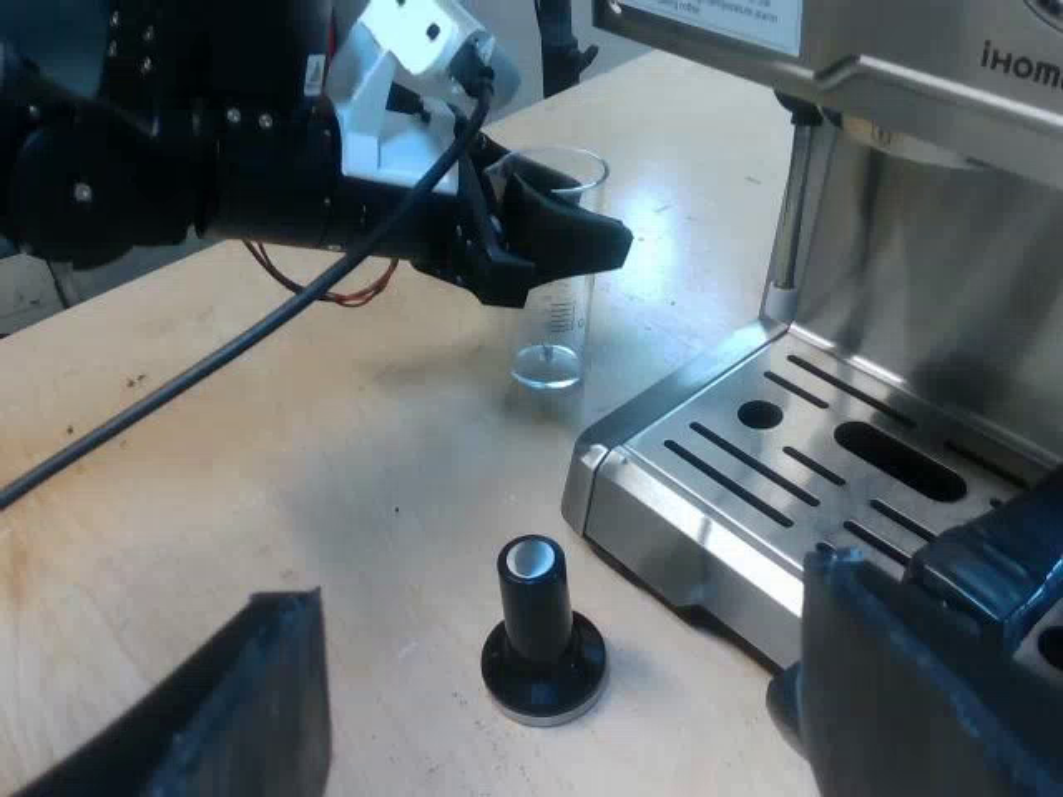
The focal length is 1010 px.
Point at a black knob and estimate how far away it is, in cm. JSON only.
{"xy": [543, 655], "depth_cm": 38.3}
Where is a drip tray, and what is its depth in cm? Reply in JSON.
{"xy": [799, 452], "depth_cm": 41.1}
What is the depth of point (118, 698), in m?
0.42
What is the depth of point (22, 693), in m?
0.42
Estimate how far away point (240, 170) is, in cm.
37.2
